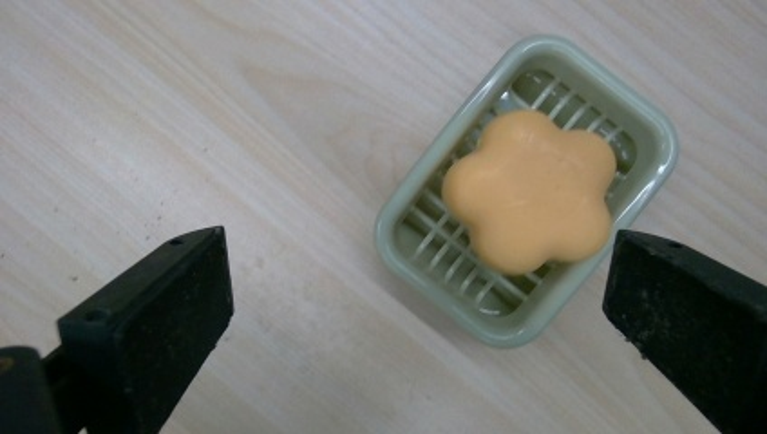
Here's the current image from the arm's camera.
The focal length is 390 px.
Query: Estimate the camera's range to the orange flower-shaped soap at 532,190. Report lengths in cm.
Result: About 14.7 centimeters
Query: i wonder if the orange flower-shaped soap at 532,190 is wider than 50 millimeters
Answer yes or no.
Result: Yes
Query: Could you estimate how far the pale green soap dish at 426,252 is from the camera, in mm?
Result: About 191 millimeters
